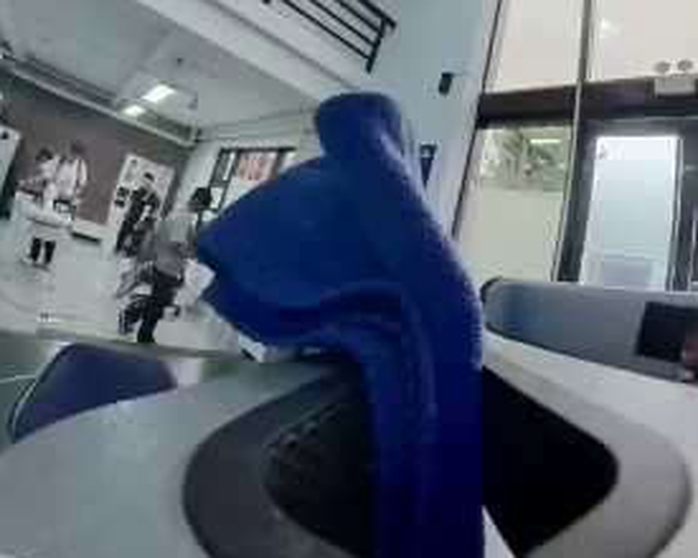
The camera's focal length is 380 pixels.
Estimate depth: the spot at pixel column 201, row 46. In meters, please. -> 2.714 m
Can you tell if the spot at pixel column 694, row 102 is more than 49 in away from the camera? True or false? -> True
